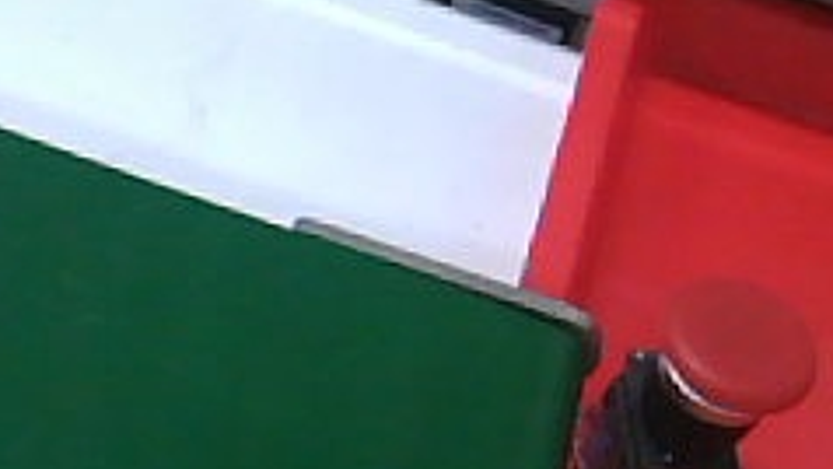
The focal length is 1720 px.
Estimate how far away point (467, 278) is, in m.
0.421
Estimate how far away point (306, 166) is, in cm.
52.5
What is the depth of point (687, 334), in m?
0.413
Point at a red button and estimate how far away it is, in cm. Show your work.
Pixel: (740, 344)
Opposite edges: (669, 312), (810, 382)
Apparent size = √((810 − 669)² + (382 − 312)²) = 157 px
Actual size ≈ 3.6 cm
Distance = focal length × actual size / apparent size = 1720 × 3.6 / 157 = 39.4 cm
